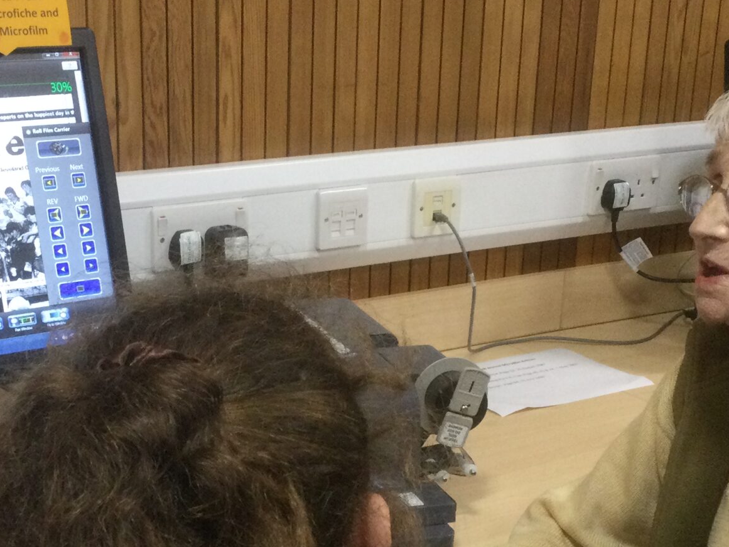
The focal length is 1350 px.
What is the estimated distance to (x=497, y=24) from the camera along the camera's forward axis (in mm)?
2120

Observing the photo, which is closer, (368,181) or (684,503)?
(684,503)

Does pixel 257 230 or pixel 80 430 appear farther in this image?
pixel 257 230

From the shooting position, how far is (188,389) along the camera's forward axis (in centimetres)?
73

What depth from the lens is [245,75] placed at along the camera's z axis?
1891 millimetres

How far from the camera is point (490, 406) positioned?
1950 millimetres

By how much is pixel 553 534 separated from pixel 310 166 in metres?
0.66

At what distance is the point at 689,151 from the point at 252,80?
32.6 inches

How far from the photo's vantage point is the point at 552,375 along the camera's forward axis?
209cm

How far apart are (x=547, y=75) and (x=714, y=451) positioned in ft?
2.97

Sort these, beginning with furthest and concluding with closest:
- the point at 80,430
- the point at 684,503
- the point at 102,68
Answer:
1. the point at 102,68
2. the point at 684,503
3. the point at 80,430

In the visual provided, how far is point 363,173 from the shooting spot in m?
1.98

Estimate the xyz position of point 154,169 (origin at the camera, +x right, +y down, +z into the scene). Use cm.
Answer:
(-28, -14, 183)

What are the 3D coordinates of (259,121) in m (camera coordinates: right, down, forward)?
(-0.15, -0.21, 1.92)

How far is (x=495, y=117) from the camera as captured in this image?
2.16 m

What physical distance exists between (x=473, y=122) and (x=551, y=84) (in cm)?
16

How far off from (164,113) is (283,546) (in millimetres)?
1182

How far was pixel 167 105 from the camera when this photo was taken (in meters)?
1.83

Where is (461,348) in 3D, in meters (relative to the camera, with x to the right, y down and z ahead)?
(0.16, 0.12, 2.20)

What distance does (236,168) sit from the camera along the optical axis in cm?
187

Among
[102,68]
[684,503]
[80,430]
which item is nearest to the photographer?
[80,430]

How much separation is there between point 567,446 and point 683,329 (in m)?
0.61

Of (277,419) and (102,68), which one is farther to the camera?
(102,68)
